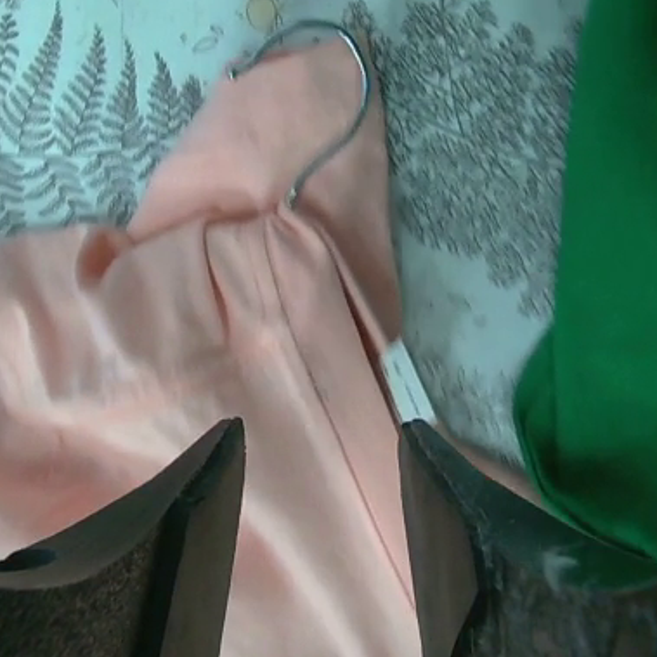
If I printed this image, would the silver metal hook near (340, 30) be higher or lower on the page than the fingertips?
The silver metal hook near (340, 30) is higher in the image.
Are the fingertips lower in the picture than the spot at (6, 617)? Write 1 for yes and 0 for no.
0.
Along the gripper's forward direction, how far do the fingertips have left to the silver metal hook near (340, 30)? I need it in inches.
The silver metal hook near (340, 30) is 4.6 in ahead.
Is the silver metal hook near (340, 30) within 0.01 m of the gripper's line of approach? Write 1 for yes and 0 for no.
0
